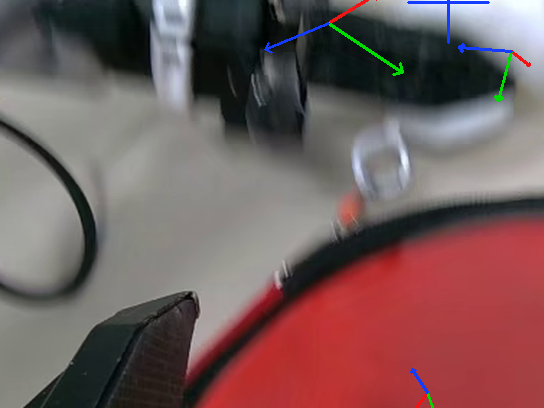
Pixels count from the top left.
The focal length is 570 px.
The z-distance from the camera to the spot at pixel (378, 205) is 20.2 cm.
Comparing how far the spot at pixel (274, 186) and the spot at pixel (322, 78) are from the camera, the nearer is the spot at pixel (322, 78).
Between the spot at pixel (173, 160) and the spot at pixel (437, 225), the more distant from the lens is the spot at pixel (173, 160).
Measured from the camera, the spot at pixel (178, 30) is 18.5 cm away.
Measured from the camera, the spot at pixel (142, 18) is 18.8 cm away.
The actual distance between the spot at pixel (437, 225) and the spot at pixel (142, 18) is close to 11.3 cm.
